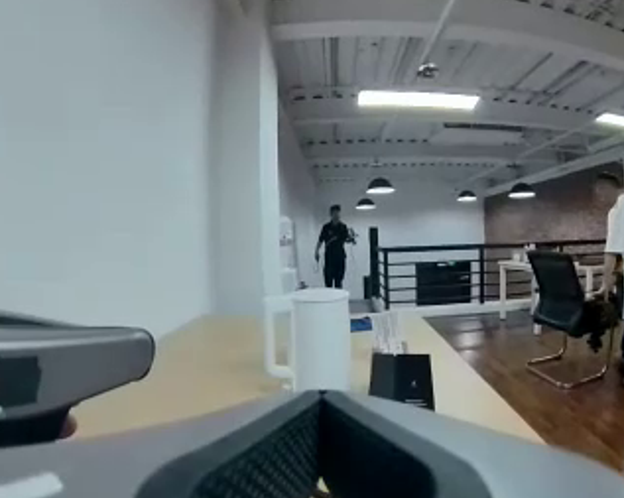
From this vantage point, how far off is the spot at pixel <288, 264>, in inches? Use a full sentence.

The camera is separated from the spot at pixel <288, 264> by 100.0 inches.

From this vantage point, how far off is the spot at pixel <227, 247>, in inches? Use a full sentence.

The camera is separated from the spot at pixel <227, 247> by 63.7 inches.

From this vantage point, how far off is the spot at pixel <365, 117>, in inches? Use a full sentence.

The camera is separated from the spot at pixel <365, 117> by 141.4 inches.

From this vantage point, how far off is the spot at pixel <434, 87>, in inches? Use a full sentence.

The camera is separated from the spot at pixel <434, 87> by 125.3 inches.

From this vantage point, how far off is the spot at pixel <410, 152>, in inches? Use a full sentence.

The camera is separated from the spot at pixel <410, 152> by 174.6 inches.

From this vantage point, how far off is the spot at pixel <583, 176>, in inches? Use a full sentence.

The camera is separated from the spot at pixel <583, 176> by 150.7 inches.

